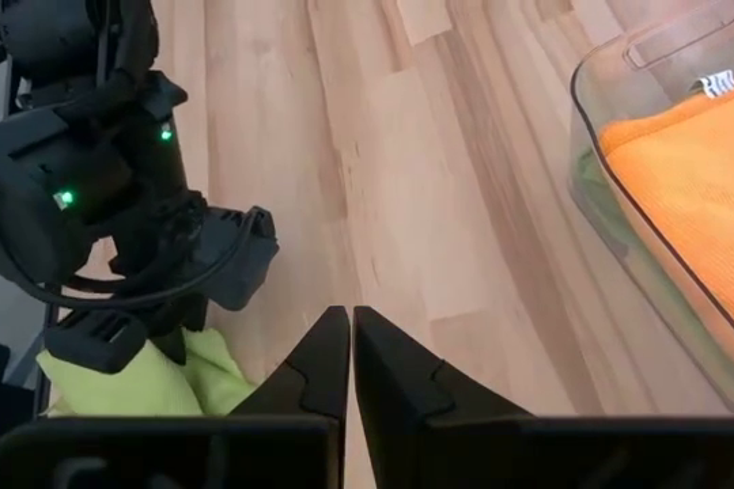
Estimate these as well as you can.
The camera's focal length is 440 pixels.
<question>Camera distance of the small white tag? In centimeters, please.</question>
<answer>Maybe 27.3 cm.</answer>
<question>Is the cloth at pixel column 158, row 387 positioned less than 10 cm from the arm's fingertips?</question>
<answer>no</answer>
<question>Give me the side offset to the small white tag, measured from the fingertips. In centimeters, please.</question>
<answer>Should be 24.3 cm right.</answer>
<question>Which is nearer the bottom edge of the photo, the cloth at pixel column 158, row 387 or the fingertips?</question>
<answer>The cloth at pixel column 158, row 387 is nearer the bottom of the photo than the fingertips.</answer>
